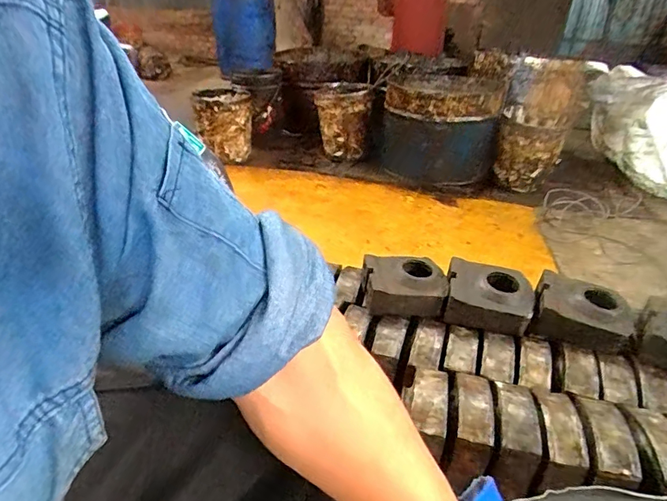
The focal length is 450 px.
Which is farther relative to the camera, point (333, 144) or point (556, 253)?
point (333, 144)

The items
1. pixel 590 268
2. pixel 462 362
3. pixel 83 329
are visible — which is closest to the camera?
pixel 83 329

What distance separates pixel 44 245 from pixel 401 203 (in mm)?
1849

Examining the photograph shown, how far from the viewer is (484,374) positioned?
92.6cm

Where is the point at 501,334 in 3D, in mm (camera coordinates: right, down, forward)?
(369, 185, 1000)

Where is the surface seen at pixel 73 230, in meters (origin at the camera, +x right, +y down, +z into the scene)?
(-0.111, -0.009, 0.193)

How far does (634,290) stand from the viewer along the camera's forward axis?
62.47 inches

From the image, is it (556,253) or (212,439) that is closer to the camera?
(212,439)

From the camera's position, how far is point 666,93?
2.244 metres

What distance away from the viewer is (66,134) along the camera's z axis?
187 millimetres

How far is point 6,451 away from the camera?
7.69 inches

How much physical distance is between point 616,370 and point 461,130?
1.468 meters

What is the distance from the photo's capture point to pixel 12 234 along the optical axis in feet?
0.608

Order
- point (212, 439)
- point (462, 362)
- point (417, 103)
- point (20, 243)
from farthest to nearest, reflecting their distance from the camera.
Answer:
point (417, 103) > point (462, 362) > point (212, 439) > point (20, 243)

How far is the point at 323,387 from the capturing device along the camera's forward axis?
0.299 metres

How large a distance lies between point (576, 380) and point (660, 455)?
0.171 m

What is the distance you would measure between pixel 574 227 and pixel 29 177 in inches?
83.07

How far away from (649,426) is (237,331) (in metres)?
0.851

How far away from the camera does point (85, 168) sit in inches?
7.70

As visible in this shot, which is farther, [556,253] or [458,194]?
[458,194]

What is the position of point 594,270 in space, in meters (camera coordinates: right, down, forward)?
(0.970, 0.076, 1.686)

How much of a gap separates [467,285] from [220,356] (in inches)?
33.73

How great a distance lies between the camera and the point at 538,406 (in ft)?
2.714
